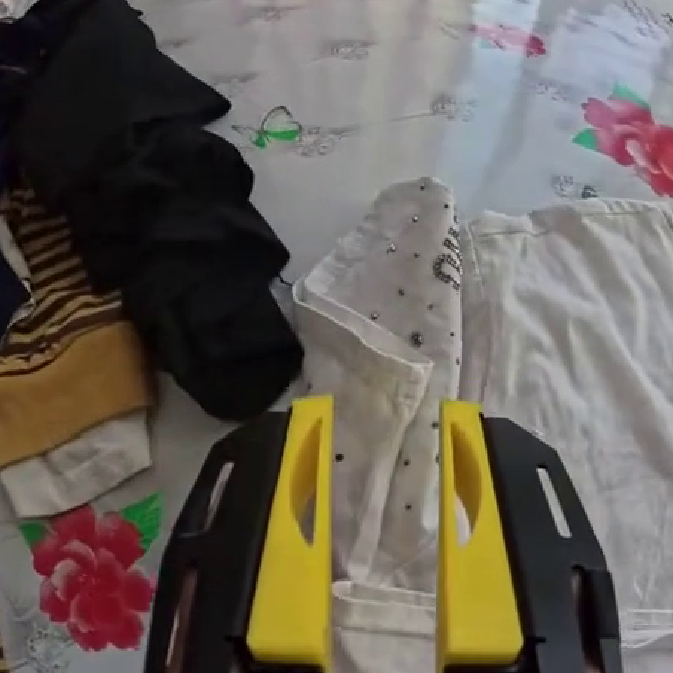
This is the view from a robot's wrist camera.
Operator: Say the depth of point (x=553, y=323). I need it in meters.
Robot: 0.238 m
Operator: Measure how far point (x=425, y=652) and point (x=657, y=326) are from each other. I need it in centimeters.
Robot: 26.2 cm
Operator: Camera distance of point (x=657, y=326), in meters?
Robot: 0.241 m
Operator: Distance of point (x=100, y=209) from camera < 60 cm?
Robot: Yes
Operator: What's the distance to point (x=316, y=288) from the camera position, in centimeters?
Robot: 24.2 cm
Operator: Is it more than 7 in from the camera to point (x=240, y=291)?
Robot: Yes
